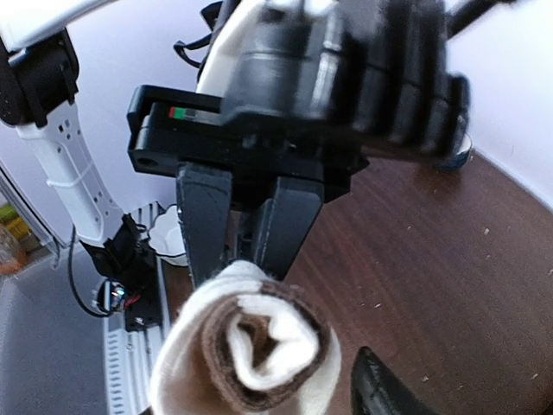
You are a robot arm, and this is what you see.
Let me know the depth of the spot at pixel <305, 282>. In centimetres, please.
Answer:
42.1
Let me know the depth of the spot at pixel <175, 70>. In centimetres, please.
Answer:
49.1
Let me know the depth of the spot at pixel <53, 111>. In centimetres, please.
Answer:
22.7
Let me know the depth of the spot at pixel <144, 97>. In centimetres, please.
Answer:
9.5
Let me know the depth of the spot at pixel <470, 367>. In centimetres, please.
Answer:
27.4
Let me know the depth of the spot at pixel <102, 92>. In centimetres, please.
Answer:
46.2
